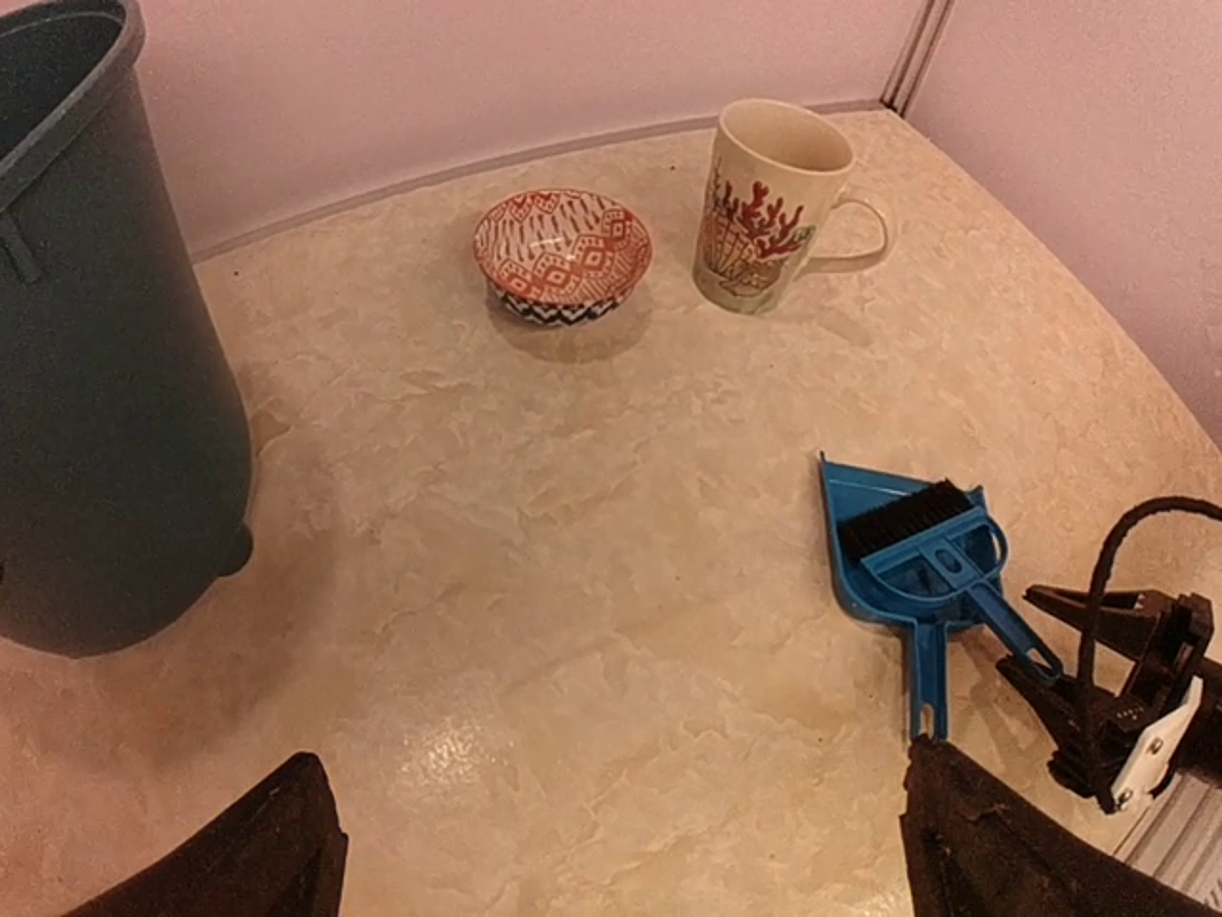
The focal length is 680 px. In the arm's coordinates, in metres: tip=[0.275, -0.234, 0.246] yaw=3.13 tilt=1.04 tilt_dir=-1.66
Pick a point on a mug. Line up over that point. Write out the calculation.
Mug: pixel (783, 190)
Where the gripper would land: (560, 832)
Error right in the image: about 0.121 m
Error up in the image: about 0.334 m
Image right, in the arm's axes = (cos(yaw), sin(yaw)) = (cos(3.13), sin(3.13)) = (-1.000, 0.012)
Image up, in the arm's axes = (-sin(yaw), cos(yaw)) = (-0.012, -1.000)
Move = error right * image right + error up * image up = 0.121 * (-1.000, 0.012) + 0.334 * (-0.012, -1.000) = (-0.125, -0.333) m
Goal = tip + move = (0.275, -0.234) + (-0.125, -0.333) = (0.150, -0.567) m
Distance to move = sqrt((-0.125)^2 + (-0.333)^2) = 0.356 m
Lined up already (within 0.02 m)? 0.356 >= 0.02, so no
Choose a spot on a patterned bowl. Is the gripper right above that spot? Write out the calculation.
Patterned bowl: pixel (562, 256)
Where the gripper would land: (560, 832)
Error right in the image: about -0.008 m
Error up in the image: about 0.376 m
Image right, in the arm's axes = (cos(yaw), sin(yaw)) = (cos(3.13), sin(3.13)) = (-1.000, 0.012)
Image up, in the arm's axes = (-sin(yaw), cos(yaw)) = (-0.012, -1.000)
Move = error right * image right + error up * image up = -0.008 * (-1.000, 0.012) + 0.376 * (-0.012, -1.000) = (0.003, -0.376) m
Goal = tip + move = (0.275, -0.234) + (0.003, -0.376) = (0.278, -0.610) m
Distance to move = sqrt(0.003^2 + (-0.376)^2) = 0.376 m
Lined up (within 0.02 m)? 0.376 >= 0.02, so no
